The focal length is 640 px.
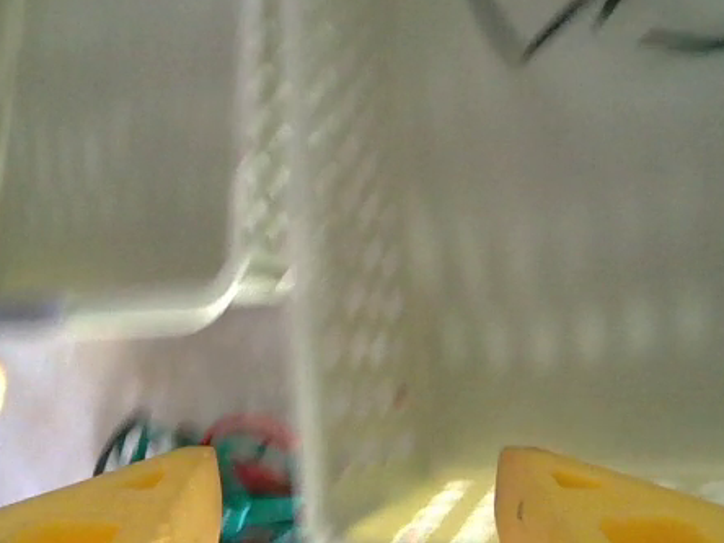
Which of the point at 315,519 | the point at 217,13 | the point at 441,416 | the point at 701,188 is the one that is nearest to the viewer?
the point at 315,519

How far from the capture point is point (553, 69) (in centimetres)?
23.0

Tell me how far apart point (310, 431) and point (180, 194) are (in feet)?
0.526

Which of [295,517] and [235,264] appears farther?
[295,517]

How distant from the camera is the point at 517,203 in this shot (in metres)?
0.229

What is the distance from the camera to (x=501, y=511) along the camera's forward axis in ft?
0.306

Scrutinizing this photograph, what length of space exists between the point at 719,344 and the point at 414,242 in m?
0.105

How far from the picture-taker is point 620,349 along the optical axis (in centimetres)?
21.2

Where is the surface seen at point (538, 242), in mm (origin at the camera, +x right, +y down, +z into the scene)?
(62, -10, 225)

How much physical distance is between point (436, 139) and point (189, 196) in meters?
0.113

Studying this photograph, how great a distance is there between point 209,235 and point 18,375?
0.404 ft

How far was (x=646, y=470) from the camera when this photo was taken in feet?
0.671

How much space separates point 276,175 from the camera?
0.177m

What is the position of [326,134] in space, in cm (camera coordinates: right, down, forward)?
(-1.1, -4.1, 19.2)

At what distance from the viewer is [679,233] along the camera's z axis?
0.685 ft

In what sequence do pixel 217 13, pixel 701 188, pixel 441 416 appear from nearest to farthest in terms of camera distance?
pixel 701 188
pixel 441 416
pixel 217 13

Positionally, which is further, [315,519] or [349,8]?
[349,8]

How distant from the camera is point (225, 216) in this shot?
0.900ft

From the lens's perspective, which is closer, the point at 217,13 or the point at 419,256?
the point at 419,256

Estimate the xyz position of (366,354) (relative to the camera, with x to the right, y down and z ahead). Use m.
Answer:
(0.001, 0.025, 0.194)

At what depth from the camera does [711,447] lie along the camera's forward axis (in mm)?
199

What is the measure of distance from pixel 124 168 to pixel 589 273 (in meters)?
0.212

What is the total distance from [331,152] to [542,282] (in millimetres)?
87
